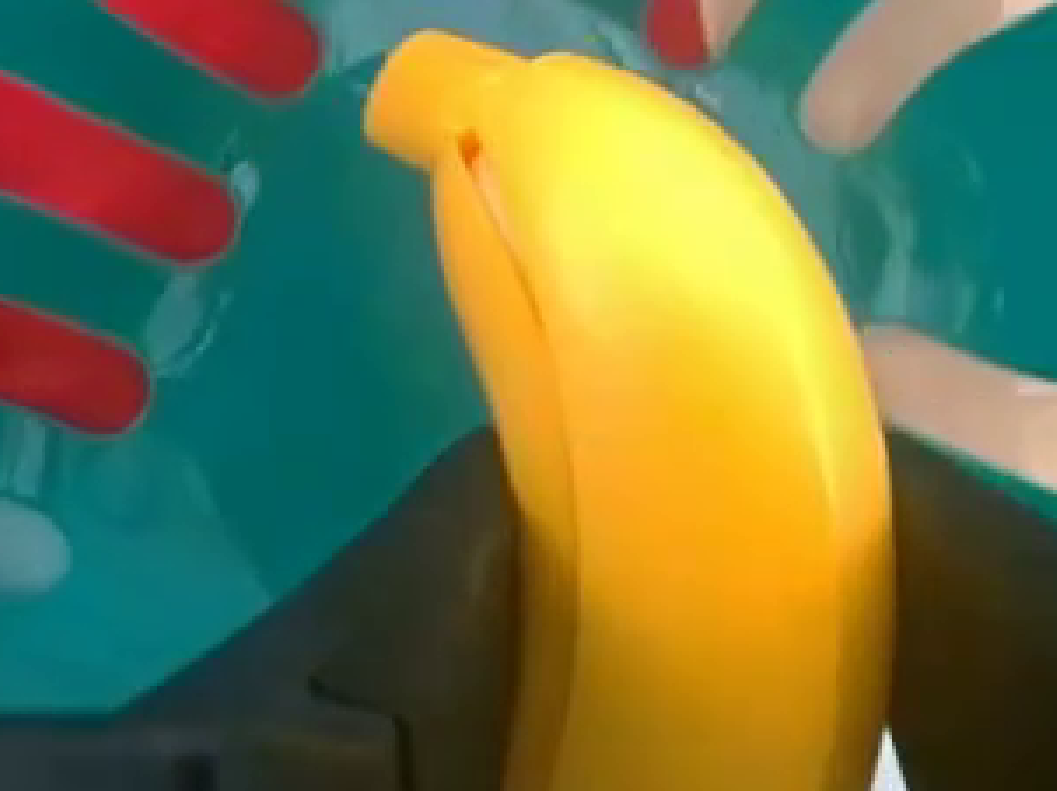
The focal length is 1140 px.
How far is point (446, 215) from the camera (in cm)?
10.5
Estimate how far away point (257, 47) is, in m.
0.153
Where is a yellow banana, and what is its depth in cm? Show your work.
Location: (659, 411)
Edges: (517, 500), (884, 444)
Apparent size = √((884 − 517)² + (500 − 444)²) = 371 px
Physical size ≈ 3.0 cm
Distance from the camera = focal length × physical size ÷ apparent size = 1140 × 3.0 ÷ 371 = 9.2 cm
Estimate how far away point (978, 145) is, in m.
0.156
